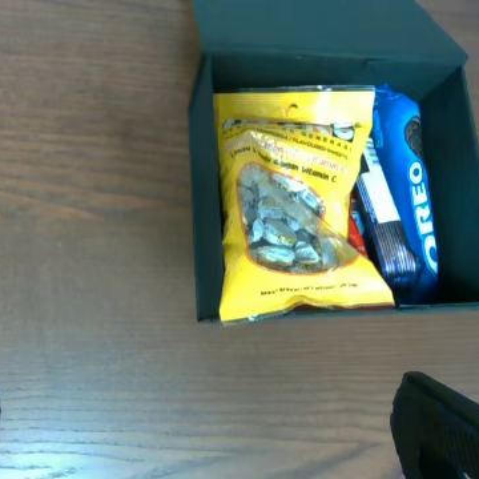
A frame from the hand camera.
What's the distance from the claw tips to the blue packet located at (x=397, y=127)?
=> roughly 12.4 inches
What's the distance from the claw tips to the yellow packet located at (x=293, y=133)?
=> roughly 8.9 inches
